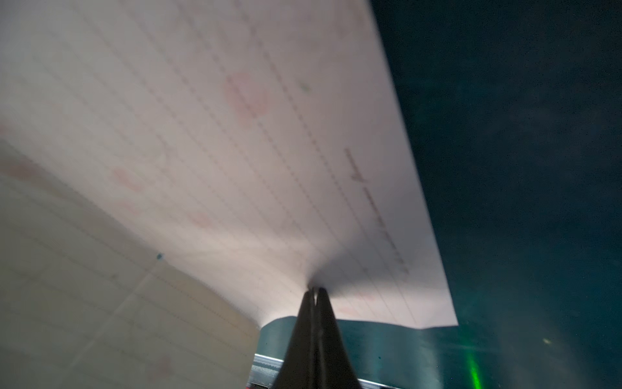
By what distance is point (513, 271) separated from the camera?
0.197 ft

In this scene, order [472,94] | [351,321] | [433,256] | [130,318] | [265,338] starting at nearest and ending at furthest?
[472,94], [433,256], [130,318], [351,321], [265,338]

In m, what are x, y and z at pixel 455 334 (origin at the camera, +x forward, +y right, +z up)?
(0.096, 0.064, -0.063)

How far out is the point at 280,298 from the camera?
0.349ft

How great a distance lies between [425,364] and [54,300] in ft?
0.610

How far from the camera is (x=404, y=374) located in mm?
170

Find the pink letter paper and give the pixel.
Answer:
(236, 135)

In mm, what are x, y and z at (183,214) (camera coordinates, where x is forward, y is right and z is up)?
(72, -42, -10)

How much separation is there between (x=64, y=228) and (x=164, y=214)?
1.34 inches

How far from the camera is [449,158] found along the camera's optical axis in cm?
4.1

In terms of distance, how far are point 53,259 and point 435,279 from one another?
0.124 m

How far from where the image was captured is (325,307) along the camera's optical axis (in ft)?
0.265

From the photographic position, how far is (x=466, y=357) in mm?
115

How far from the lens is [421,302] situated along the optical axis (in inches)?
3.12

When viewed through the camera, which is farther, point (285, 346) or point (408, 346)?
point (285, 346)

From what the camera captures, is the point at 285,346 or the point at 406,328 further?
the point at 285,346

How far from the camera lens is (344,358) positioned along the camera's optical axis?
62mm

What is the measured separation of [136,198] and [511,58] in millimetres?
97
